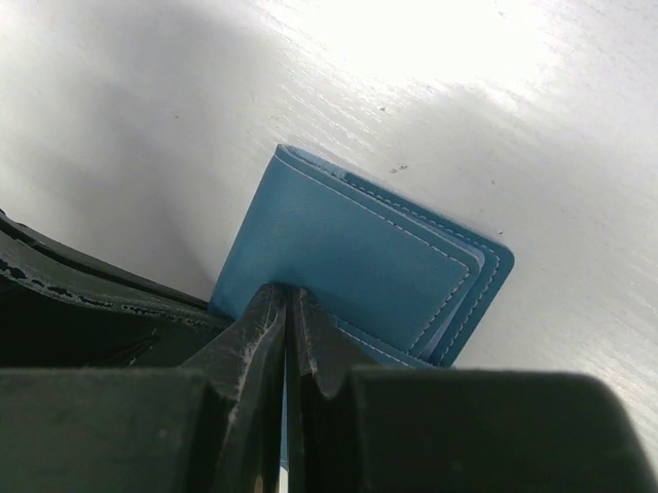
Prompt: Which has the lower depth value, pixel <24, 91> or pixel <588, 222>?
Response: That's pixel <588, 222>.

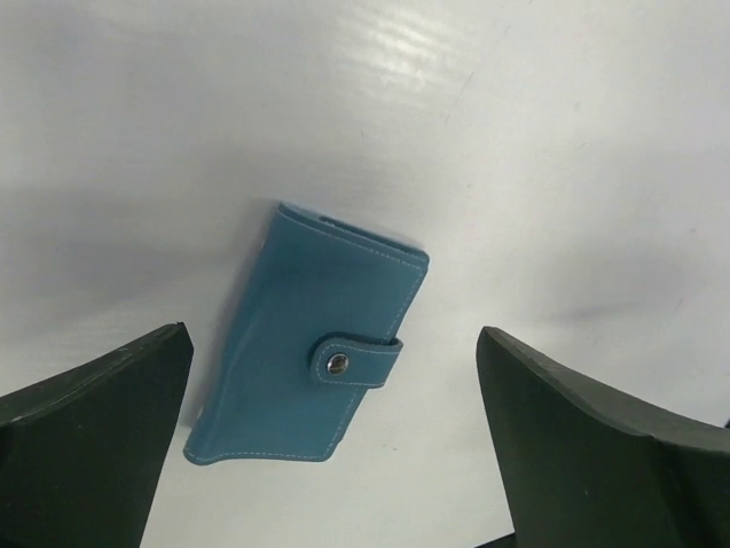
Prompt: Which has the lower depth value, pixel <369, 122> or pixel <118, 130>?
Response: That's pixel <118, 130>.

